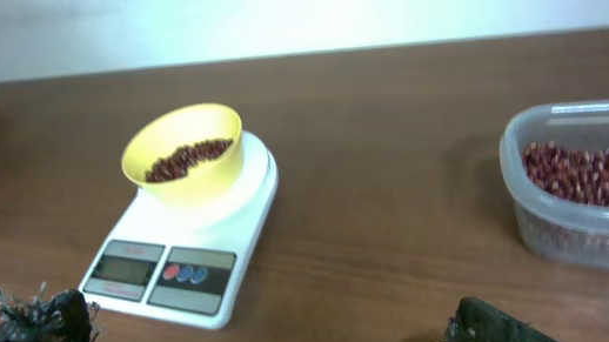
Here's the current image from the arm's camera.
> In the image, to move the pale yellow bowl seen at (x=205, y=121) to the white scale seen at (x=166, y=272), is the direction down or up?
down
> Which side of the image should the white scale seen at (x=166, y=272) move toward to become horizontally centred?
right
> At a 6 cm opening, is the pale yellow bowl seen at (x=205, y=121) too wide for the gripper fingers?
Yes
